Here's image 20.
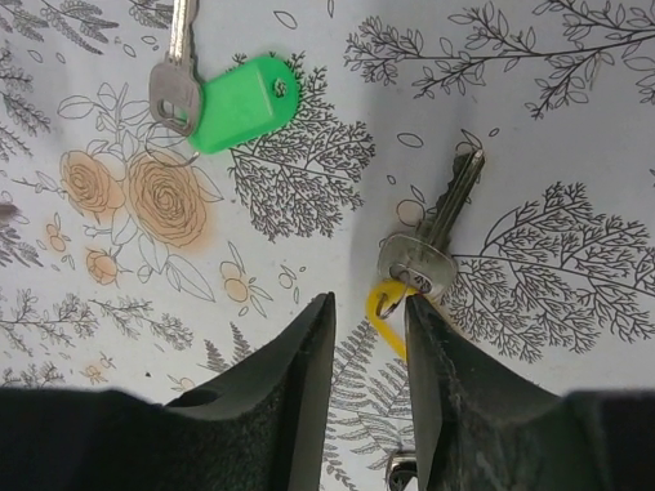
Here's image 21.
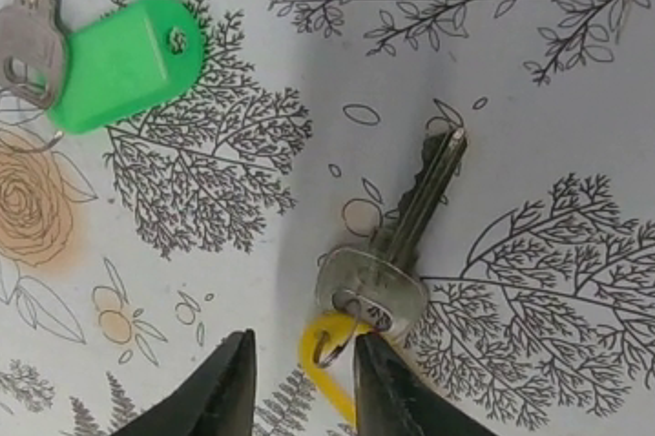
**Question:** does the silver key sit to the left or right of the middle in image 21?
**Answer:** Left

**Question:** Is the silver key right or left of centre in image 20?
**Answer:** Left

